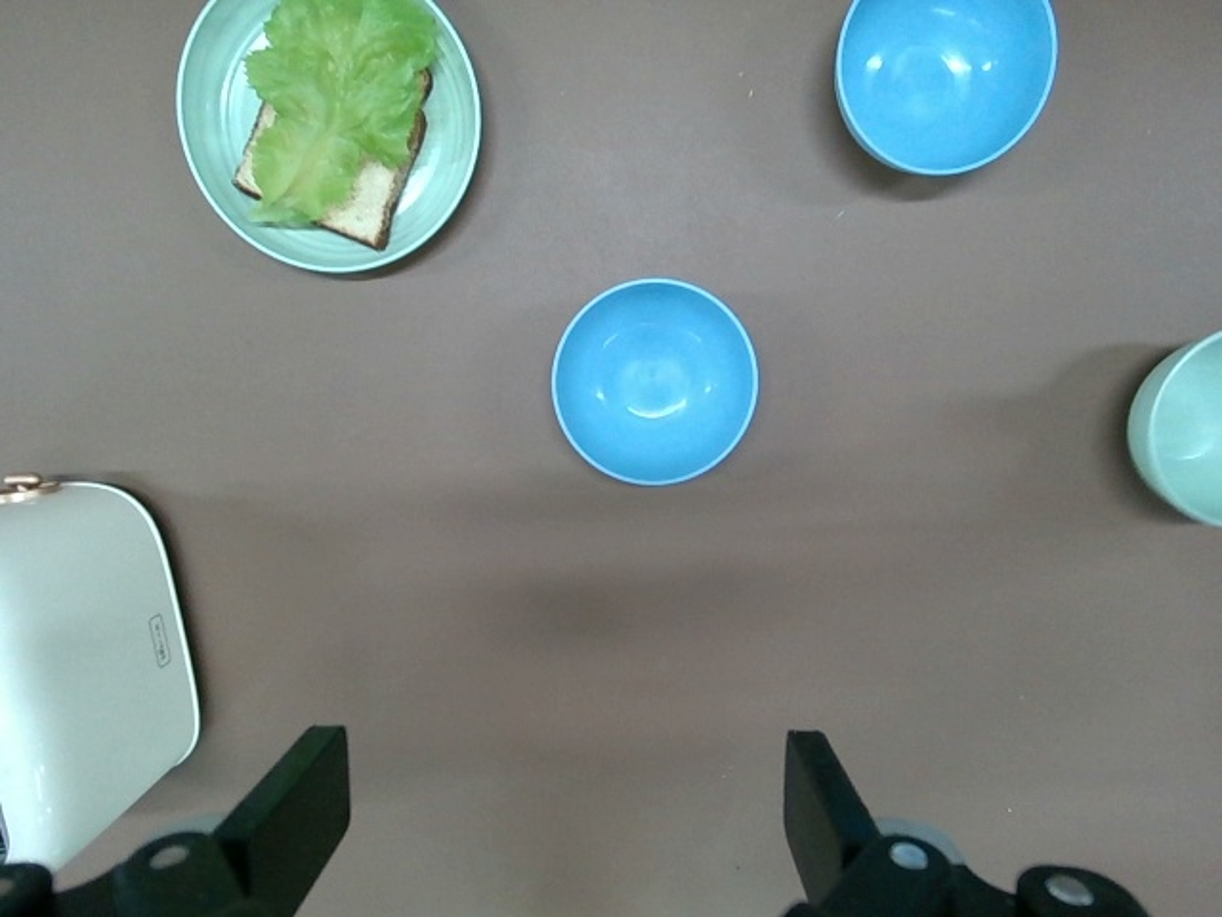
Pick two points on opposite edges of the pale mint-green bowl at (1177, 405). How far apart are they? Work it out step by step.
Physical span ≈ 10.5 cm
Opposite edges: (1175, 352), (1175, 507)
Span in the image = 507 - 352 = 155 px
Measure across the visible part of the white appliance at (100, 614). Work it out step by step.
Physical span ≈ 23.4 cm
Opposite edges: (100, 484), (100, 833)
Span in the image = 833 - 484 = 349 px
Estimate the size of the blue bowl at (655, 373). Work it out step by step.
Physical span ≈ 13.8 cm
Opposite edges: (654, 279), (654, 484)
Span in the image = 484 - 279 = 205 px
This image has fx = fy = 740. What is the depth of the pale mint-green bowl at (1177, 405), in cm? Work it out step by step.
Distance from the camera = focal length × physical span / span in the image = 740 × 10.5 / 155 = 50.1 cm
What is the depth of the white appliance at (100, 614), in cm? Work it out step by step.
Distance from the camera = focal length × physical span / span in the image = 740 × 23.4 / 349 = 49.6 cm
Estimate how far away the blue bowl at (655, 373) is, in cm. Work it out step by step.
Distance from the camera = focal length × physical span / span in the image = 740 × 13.8 / 205 = 49.8 cm
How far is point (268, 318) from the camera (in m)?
0.531
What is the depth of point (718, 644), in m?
0.569
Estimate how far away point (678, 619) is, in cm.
56.6
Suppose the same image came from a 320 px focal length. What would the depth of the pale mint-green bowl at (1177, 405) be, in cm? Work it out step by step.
Distance from the camera = focal length × physical span / span in the image = 320 × 10.5 / 155 = 21.7 cm
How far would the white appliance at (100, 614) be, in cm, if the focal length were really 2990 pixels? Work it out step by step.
Distance from the camera = focal length × physical span / span in the image = 2990 × 23.4 / 349 = 200.5 cm
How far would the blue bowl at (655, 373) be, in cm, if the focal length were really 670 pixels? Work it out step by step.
Distance from the camera = focal length × physical span / span in the image = 670 × 13.8 / 205 = 45.1 cm
